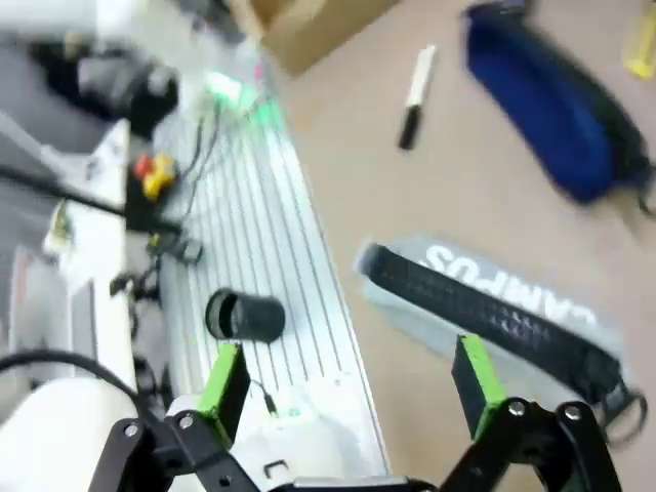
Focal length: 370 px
### How far is the surface at (x=35, y=261) from me, looking through this camera?
0.823 metres.

### Quick one: depth of the surface at (x=153, y=259)?
0.672 metres.

### Which one is farther, camera-wise: the surface at (x=449, y=260) or the surface at (x=26, y=118)?
The surface at (x=26, y=118).

### Is the surface at (x=144, y=349) further away from the camera than the surface at (x=173, y=464)? (Y/N)
Y.

